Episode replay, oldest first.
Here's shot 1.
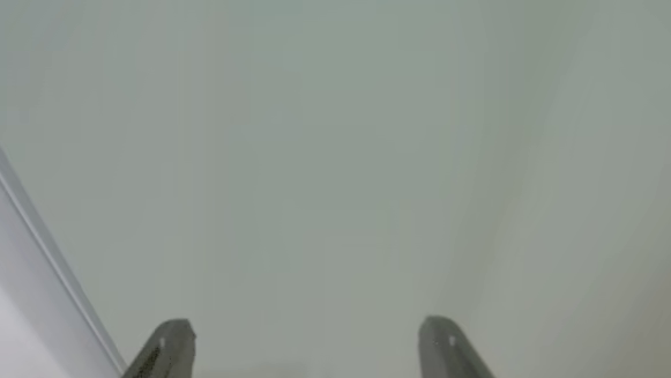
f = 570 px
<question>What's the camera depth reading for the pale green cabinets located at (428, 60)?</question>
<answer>It's roughly 0.270 metres from the lens.</answer>
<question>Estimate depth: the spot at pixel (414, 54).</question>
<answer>Around 0.267 metres.</answer>
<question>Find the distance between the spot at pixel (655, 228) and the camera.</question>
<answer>That's 0.352 metres.</answer>
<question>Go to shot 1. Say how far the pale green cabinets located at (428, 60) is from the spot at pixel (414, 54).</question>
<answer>Roughly 0.008 metres.</answer>
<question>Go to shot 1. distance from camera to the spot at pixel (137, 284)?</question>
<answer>0.321 metres, roughly.</answer>
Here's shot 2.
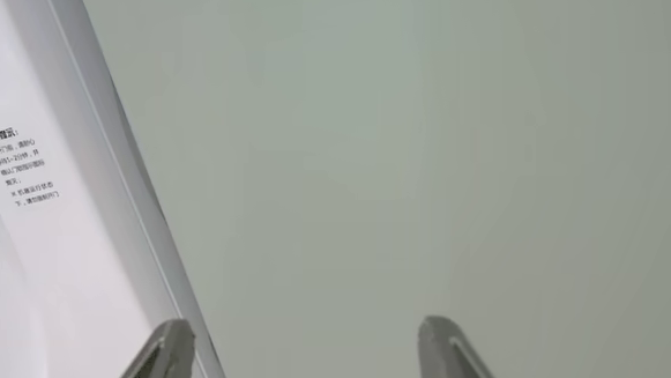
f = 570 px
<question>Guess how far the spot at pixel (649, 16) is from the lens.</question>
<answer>It's about 0.352 metres away.</answer>
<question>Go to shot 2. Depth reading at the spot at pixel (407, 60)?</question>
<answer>I'd say 0.352 metres.</answer>
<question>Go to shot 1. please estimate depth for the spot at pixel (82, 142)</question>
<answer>Maybe 0.267 metres.</answer>
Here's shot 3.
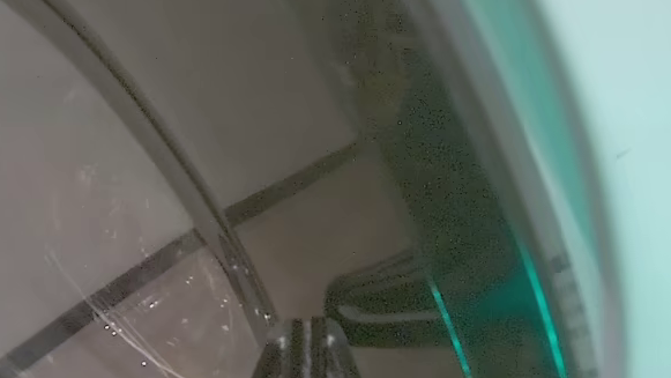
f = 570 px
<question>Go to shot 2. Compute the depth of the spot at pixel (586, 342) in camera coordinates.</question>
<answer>Its depth is about 0.421 metres.</answer>
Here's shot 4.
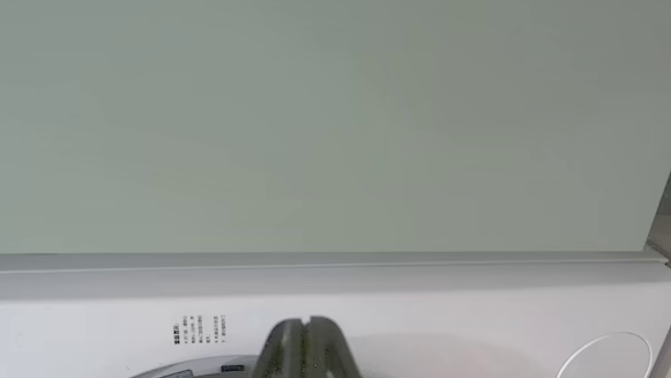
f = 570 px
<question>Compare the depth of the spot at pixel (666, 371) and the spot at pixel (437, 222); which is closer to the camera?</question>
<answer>The spot at pixel (437, 222), I think.</answer>
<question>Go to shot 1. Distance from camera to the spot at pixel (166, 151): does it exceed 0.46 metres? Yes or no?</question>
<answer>no</answer>
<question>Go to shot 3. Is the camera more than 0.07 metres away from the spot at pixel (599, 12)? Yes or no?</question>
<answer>yes</answer>
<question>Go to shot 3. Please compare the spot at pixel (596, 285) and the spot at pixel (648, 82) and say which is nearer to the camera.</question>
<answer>It looks like the spot at pixel (648, 82) is nearer.</answer>
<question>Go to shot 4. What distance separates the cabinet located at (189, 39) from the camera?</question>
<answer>It's roughly 0.438 metres from the lens.</answer>
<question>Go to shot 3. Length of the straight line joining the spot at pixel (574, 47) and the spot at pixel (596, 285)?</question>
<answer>My estimate is 0.060 metres.</answer>
